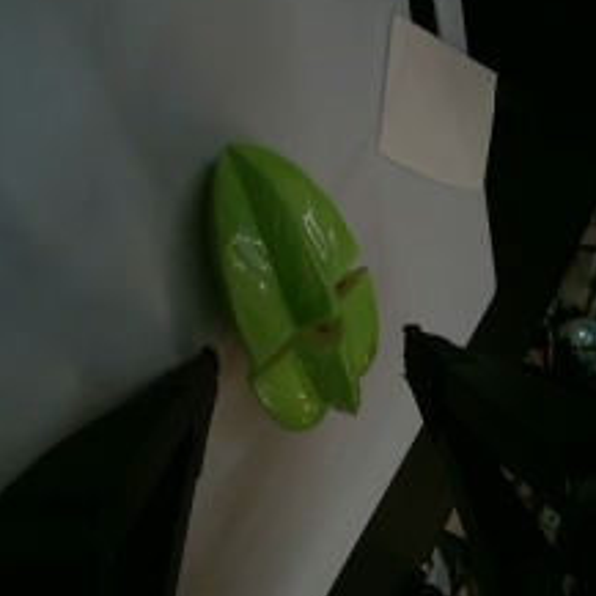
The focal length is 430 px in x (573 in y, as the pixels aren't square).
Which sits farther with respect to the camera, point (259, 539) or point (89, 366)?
point (259, 539)

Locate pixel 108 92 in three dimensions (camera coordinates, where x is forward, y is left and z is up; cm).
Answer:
(10.9, 4.8, 3.9)

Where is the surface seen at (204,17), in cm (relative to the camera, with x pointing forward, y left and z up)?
(12.2, 2.7, 6.0)

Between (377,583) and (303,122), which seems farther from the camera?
(377,583)

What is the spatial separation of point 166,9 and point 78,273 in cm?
5.8

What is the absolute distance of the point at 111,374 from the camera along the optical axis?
4.69 inches

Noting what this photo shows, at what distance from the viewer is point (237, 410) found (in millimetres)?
147

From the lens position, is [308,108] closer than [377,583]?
Yes

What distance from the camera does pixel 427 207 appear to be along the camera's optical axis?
202mm

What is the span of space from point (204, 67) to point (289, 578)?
148mm

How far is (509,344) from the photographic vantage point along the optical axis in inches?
11.39

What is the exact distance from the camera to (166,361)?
0.13m

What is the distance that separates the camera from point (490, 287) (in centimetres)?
25.3

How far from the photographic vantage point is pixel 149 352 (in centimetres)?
12.5

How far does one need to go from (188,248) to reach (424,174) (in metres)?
0.12

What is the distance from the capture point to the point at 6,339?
0.10 metres

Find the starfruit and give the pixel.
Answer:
(295,281)

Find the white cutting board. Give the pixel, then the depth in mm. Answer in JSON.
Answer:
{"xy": [89, 188], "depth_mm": 109}

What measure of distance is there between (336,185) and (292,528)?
103 millimetres
